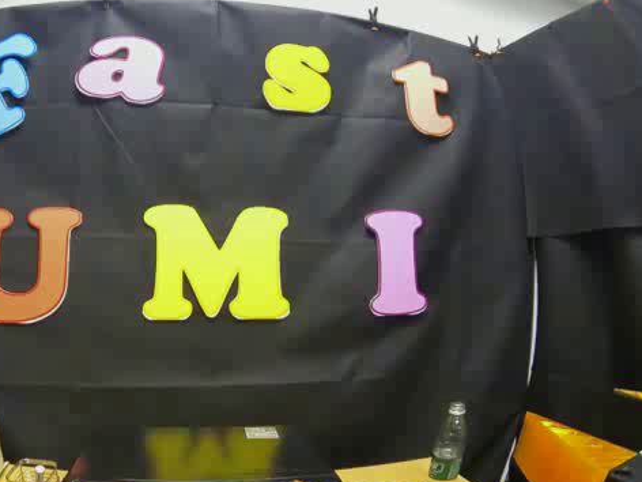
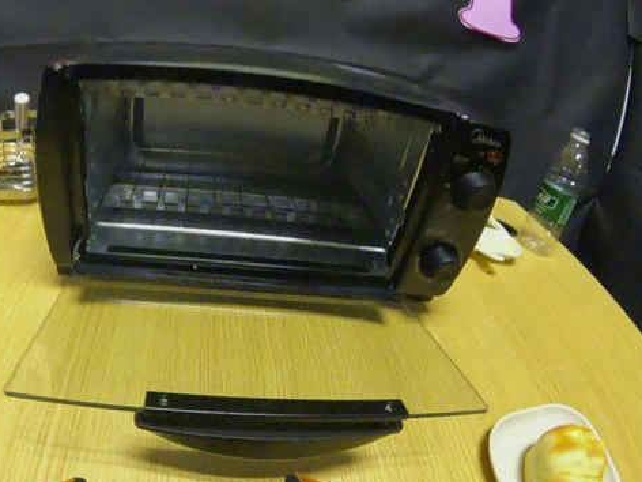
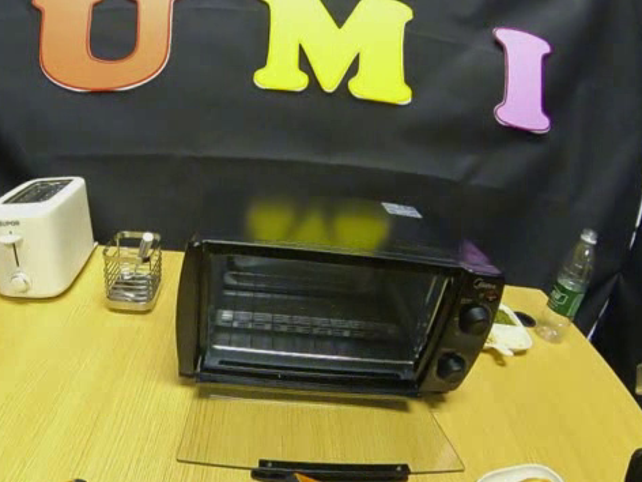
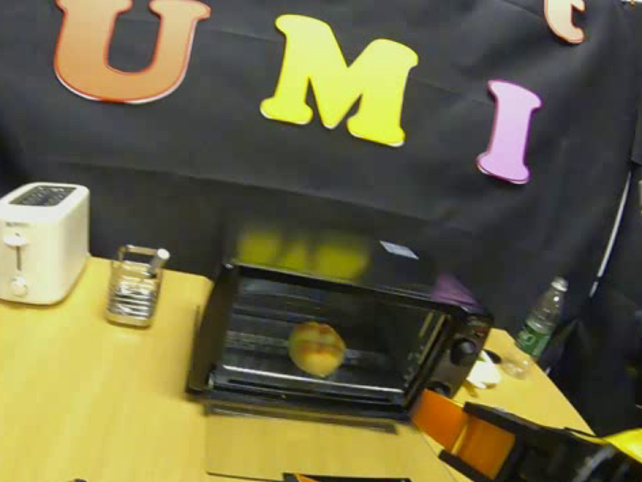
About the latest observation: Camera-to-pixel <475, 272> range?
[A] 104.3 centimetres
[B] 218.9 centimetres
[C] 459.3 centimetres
[A]

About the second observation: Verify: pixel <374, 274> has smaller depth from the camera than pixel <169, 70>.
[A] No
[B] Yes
[A]

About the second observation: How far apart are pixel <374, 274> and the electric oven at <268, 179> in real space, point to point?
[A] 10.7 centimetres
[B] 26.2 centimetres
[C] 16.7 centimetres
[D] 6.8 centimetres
[C]

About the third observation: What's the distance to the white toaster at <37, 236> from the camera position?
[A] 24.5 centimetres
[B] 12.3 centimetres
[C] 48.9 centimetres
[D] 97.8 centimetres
[C]

